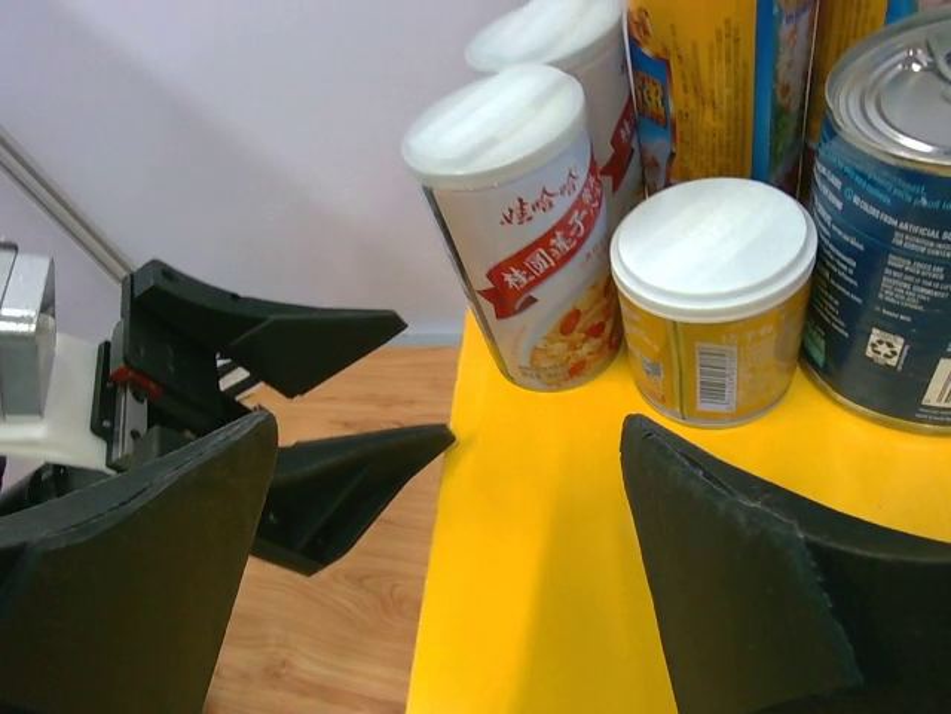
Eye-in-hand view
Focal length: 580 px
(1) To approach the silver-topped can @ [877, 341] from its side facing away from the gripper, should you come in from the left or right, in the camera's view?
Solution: right
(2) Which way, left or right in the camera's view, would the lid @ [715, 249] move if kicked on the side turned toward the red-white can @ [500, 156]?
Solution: right
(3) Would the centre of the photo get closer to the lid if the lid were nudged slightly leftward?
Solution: yes
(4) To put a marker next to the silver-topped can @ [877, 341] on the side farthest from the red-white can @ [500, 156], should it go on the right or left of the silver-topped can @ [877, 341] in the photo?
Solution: right
